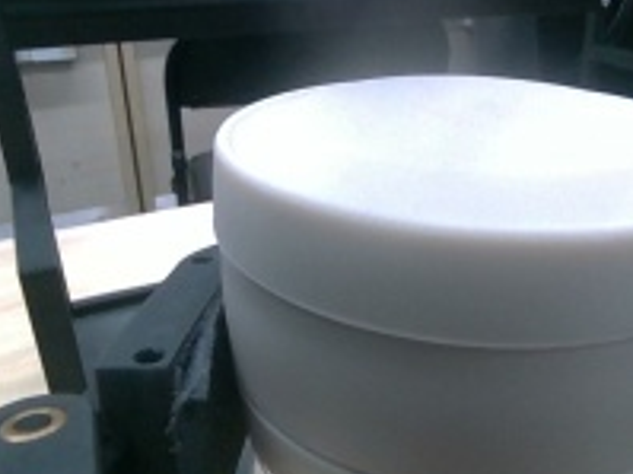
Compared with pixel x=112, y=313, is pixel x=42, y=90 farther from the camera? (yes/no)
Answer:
Yes
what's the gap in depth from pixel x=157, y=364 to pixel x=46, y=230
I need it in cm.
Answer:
Depth difference is 14.0 centimeters.
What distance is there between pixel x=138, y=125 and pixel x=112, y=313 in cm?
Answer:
Around 137.9 centimeters, point to point.
